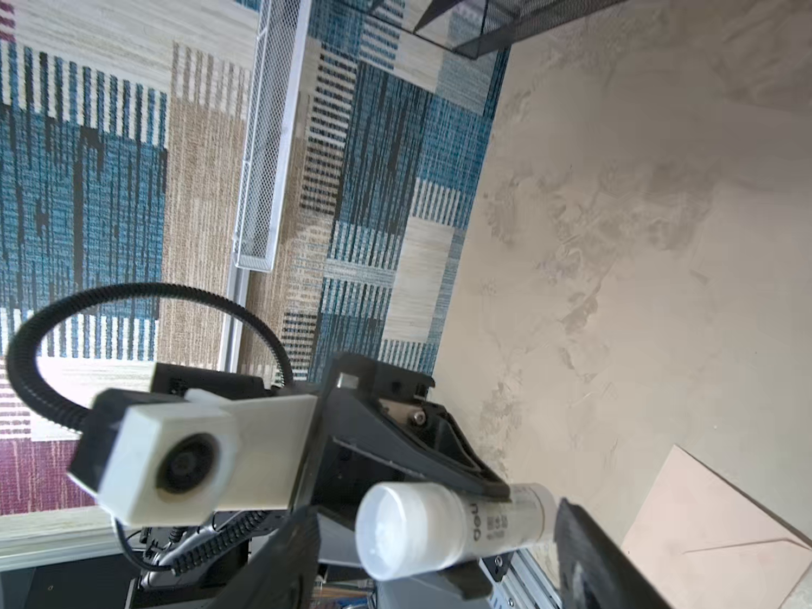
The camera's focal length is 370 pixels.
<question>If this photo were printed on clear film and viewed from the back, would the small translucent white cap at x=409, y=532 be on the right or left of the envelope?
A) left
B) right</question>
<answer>B)</answer>
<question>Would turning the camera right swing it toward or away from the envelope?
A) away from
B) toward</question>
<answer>B)</answer>
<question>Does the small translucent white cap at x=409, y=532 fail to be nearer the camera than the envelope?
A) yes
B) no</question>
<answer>B)</answer>
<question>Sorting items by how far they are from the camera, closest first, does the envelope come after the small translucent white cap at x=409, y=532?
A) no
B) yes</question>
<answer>B)</answer>
